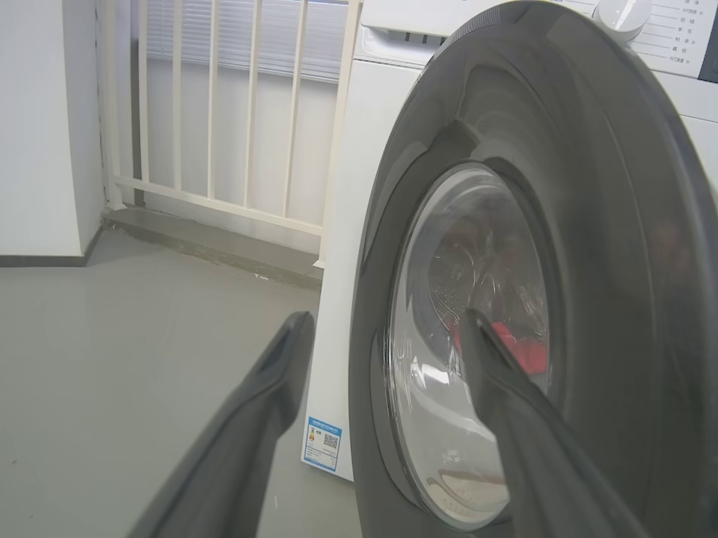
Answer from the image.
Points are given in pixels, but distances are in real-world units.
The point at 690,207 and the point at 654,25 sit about 414 mm from each other.
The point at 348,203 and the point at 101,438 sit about 641 mm from each other.
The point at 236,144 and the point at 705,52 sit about 1208 mm from each other.
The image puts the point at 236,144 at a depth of 1243 mm.
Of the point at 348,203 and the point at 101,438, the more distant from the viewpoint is the point at 101,438.
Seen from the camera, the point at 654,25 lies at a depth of 346 mm.
